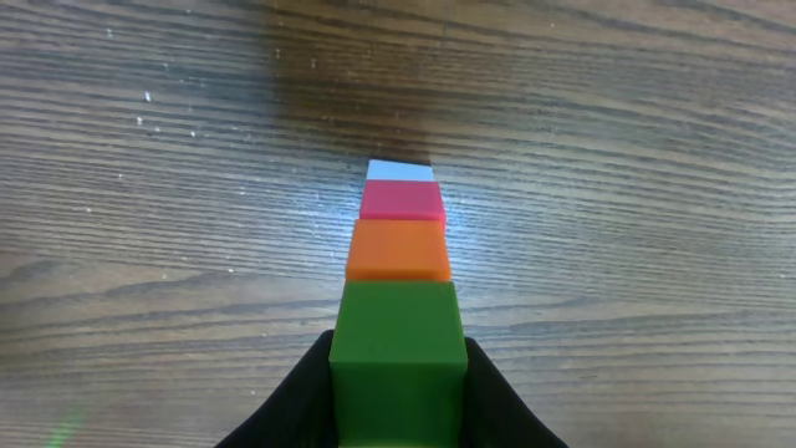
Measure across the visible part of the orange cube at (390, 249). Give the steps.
Real size ≈ 2.4 cm
Edge pixels: (351, 249), (446, 250)
Apparent size = √((446 − 351)² + (250 − 249)²) = 95 px
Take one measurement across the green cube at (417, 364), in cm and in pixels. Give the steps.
Real size ≈ 2.5 cm
Edge pixels: (330, 364), (467, 364)
Apparent size = 467 − 330 = 137 px
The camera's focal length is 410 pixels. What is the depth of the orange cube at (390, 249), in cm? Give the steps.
Depth = focal length × real size ÷ apparent size = 410 × 2.4 ÷ 95 = 10.4 cm
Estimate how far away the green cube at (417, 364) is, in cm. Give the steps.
Depth = focal length × real size ÷ apparent size = 410 × 2.5 ÷ 137 = 7.5 cm
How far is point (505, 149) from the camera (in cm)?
16.7
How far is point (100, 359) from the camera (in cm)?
22.2
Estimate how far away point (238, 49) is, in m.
0.15
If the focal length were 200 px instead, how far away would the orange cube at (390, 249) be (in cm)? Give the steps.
Depth = focal length × real size ÷ apparent size = 200 × 2.4 ÷ 95 = 5.1 cm
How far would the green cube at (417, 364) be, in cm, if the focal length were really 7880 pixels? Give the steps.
Depth = focal length × real size ÷ apparent size = 7880 × 2.5 ÷ 137 = 143.8 cm
